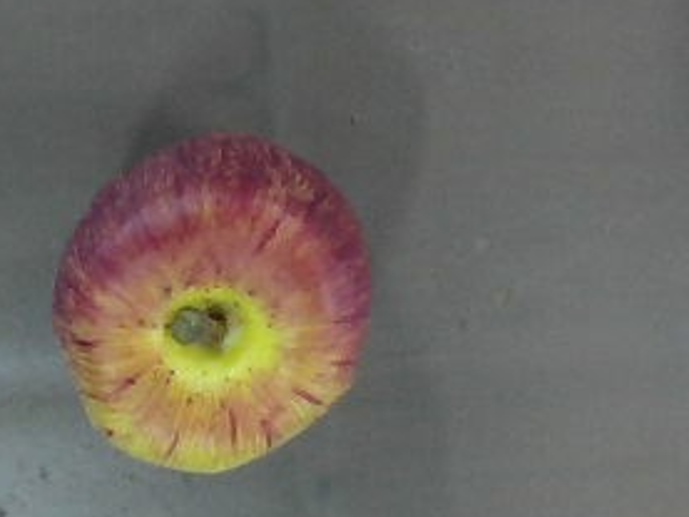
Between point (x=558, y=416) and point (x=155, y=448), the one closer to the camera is point (x=155, y=448).
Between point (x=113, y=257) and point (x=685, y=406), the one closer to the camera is point (x=113, y=257).
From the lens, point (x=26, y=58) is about 10.6in away.
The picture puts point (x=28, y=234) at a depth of 10.9in.
